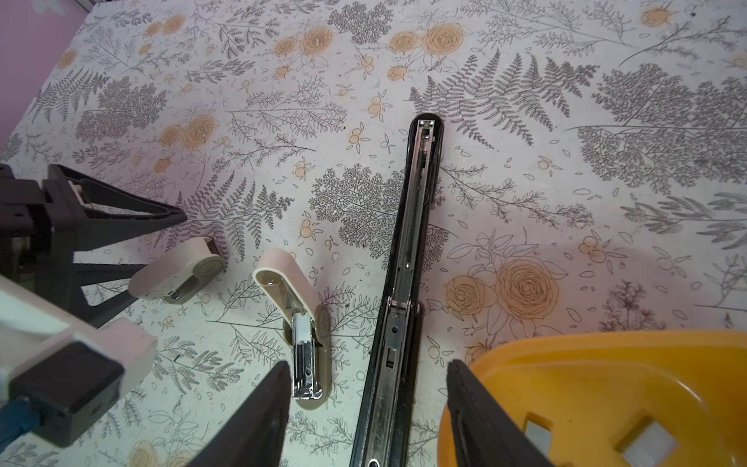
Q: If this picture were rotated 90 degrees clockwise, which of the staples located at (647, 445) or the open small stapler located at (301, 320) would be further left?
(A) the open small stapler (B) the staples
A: (B)
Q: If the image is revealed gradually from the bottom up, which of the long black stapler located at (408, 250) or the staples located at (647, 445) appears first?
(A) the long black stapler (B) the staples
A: (B)
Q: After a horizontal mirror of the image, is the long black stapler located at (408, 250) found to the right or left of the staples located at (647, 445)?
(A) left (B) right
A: (B)
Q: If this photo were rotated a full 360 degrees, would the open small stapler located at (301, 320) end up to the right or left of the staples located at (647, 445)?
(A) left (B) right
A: (A)
